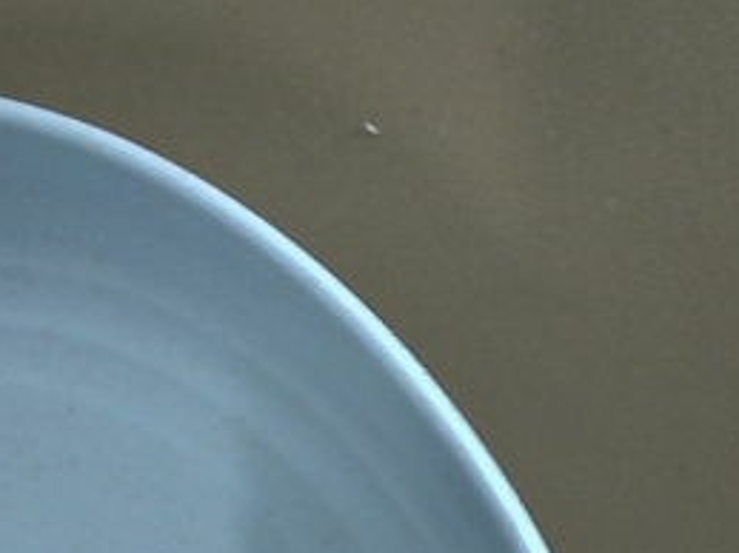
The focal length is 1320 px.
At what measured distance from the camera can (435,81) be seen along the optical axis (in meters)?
0.20

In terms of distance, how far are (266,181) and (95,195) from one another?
26mm

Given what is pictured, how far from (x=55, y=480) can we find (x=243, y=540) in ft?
0.10

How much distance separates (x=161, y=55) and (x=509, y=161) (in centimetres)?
5.8

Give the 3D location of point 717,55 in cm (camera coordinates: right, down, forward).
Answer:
(5.0, -3.2, 18.6)

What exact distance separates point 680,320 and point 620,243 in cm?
1.4

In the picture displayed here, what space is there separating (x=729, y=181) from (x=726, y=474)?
42 millimetres

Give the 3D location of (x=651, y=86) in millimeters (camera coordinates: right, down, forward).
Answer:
(41, -28, 188)

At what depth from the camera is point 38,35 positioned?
21.8 cm

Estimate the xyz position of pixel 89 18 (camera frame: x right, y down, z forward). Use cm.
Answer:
(-4.3, -4.0, 21.5)

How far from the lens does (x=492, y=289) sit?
195 millimetres

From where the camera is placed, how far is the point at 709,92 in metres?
0.19

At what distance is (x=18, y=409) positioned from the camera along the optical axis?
205 mm

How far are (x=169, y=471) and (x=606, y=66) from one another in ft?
0.29

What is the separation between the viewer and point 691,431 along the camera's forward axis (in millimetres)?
185

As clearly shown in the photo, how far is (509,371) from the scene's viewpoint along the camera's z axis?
0.634ft

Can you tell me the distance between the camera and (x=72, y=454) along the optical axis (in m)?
0.20

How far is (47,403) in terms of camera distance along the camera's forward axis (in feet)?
0.67
